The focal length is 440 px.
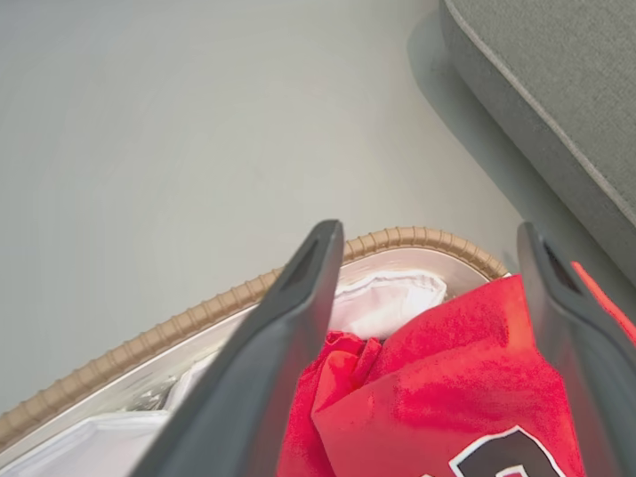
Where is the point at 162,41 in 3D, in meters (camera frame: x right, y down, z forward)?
(-0.146, -0.189, 0.440)

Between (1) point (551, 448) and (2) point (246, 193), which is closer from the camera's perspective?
(1) point (551, 448)

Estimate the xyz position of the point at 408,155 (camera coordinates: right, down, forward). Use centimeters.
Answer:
(9.1, -8.4, 42.5)

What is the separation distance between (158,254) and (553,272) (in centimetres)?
32.8

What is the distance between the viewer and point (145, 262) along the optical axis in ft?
1.182

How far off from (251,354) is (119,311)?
0.300 m

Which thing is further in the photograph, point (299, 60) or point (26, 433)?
point (299, 60)

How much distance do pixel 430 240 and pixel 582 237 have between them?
0.283 m

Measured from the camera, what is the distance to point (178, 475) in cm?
6.1

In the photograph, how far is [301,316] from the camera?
8.3cm

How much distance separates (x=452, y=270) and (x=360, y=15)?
1.238 feet

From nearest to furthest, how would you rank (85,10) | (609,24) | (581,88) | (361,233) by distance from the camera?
(609,24)
(581,88)
(361,233)
(85,10)

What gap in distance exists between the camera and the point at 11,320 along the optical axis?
337 millimetres

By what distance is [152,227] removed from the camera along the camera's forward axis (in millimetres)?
370

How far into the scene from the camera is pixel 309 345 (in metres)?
0.088

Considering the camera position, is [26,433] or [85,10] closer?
[26,433]

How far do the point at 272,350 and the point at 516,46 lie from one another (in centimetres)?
33.4

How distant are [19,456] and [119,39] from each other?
1.207 feet

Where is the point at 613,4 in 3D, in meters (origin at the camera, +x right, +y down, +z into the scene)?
(0.186, -0.151, 0.233)

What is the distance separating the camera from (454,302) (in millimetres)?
213

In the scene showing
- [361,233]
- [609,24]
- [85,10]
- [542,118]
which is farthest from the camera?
[85,10]

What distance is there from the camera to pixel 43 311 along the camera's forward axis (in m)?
0.341

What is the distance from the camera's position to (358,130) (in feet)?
1.407
